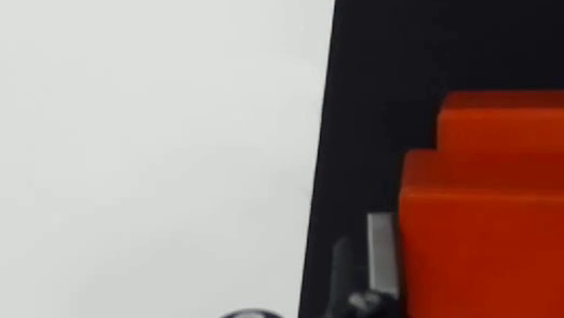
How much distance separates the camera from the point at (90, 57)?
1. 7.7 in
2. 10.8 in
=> 2
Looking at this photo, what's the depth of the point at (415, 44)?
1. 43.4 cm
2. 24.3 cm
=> 2
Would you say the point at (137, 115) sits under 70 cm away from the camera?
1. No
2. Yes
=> 2
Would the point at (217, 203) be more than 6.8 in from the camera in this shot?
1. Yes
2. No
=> 1
